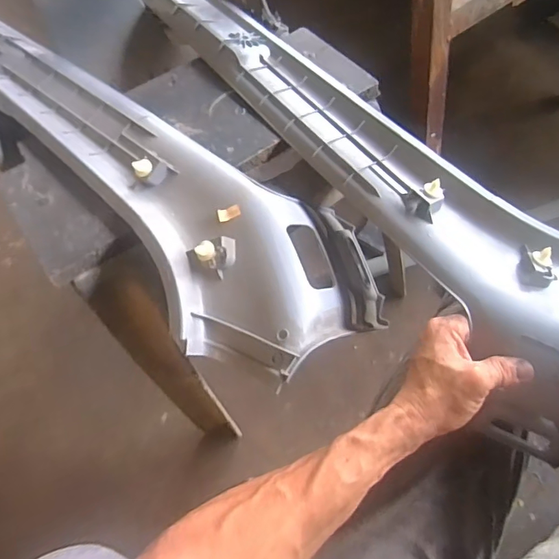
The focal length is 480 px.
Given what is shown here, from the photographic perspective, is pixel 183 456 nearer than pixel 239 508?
No

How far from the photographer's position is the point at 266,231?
45.5 centimetres

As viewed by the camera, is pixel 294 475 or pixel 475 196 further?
pixel 475 196

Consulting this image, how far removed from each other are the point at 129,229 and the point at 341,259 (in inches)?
7.95

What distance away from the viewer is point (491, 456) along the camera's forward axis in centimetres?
43.2

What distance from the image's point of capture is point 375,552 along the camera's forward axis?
16.60 inches

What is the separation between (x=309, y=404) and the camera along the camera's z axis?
2.623ft

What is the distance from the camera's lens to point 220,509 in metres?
0.369

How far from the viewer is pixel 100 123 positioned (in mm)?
554

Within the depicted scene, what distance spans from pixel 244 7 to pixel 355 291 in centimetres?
43.1

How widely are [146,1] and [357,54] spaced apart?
3.091ft

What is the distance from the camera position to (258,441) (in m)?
0.800

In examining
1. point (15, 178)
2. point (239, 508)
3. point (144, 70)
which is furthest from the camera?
point (144, 70)

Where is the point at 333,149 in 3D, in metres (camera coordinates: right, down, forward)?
(0.059, -0.138, 0.487)

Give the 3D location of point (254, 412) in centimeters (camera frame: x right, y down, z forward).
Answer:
(-2.7, 20.3, 81.3)

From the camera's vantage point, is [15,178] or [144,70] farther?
[144,70]

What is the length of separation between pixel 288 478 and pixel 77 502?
53.8 cm

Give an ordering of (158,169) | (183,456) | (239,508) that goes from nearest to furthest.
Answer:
(239,508), (158,169), (183,456)

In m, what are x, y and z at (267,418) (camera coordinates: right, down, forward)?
(-0.007, 0.211, 0.806)

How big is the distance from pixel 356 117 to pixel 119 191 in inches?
9.82

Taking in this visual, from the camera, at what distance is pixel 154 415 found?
0.838m

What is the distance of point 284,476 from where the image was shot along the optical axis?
0.376m

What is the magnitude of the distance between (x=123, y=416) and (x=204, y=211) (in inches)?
19.23
